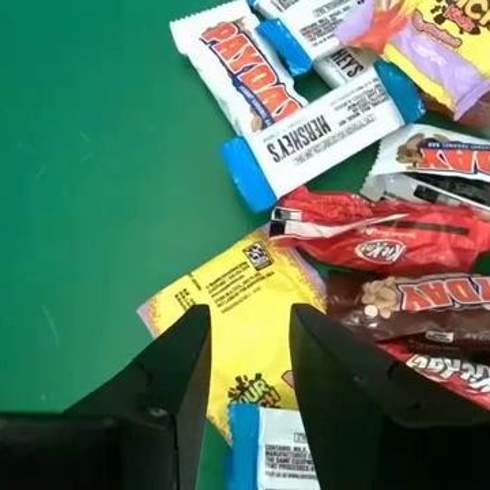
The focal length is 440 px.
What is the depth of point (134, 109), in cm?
23.0
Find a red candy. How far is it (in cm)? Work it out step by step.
Location: (387, 237)
Endpoints: (382, 272), (391, 201)
Size in pixels = sqrt((391 - 382)**2 + (272 - 201)**2) = 72 px
Real size ~ 3.0 cm
Depth = focal length * real size / size in pixels = 440 * 3.0 / 72 = 18.3 cm
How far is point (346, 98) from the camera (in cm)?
19.6
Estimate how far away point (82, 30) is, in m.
0.245
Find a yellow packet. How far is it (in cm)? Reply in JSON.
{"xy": [257, 278], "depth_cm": 19.6}
